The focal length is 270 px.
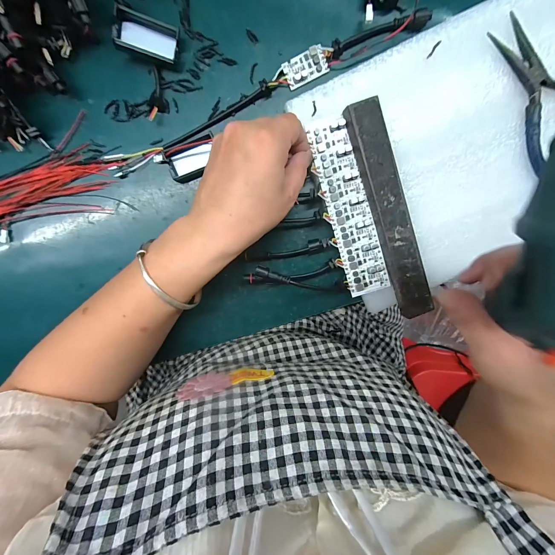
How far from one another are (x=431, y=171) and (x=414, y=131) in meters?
0.041

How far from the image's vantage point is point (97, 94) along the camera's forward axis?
0.860 ft

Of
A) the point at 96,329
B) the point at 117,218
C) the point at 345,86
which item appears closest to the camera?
the point at 96,329

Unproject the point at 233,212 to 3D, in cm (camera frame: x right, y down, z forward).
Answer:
(-3.1, -4.6, 19.1)

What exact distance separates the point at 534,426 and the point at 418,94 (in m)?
0.292

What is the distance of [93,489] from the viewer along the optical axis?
14.4 cm

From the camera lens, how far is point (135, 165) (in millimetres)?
272

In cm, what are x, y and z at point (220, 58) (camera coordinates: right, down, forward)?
(-5.4, -20.7, 25.8)

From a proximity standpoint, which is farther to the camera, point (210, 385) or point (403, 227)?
point (403, 227)

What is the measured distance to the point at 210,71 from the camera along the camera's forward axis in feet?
0.854

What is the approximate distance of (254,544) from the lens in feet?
0.407

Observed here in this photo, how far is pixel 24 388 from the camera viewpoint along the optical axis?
0.687 ft

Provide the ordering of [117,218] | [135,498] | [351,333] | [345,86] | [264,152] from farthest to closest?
[351,333]
[117,218]
[345,86]
[264,152]
[135,498]

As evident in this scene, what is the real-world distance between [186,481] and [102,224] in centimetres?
25.7

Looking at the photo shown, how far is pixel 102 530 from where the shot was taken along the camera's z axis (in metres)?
0.128

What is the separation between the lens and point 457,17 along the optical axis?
0.238 meters

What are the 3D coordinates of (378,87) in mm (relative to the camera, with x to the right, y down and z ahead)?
(92, -173, 249)

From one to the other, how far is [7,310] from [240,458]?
0.321 metres

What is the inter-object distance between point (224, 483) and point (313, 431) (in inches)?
2.24

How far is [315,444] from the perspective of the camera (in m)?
0.163

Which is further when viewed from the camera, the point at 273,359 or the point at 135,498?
the point at 273,359

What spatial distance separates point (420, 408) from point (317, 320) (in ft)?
0.556
